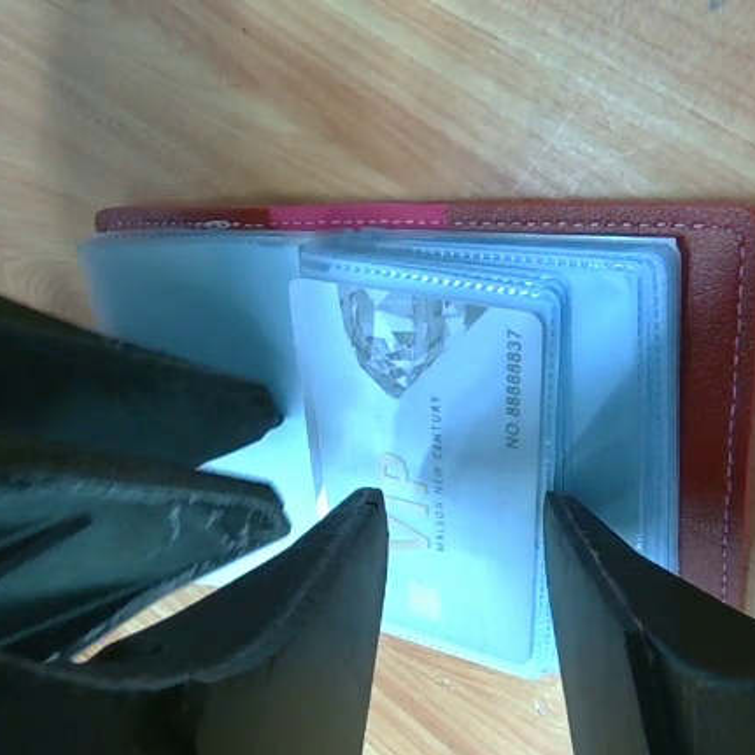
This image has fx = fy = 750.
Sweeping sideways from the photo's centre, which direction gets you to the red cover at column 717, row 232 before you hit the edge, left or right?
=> Right
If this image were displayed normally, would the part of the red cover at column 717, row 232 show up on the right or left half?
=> Right
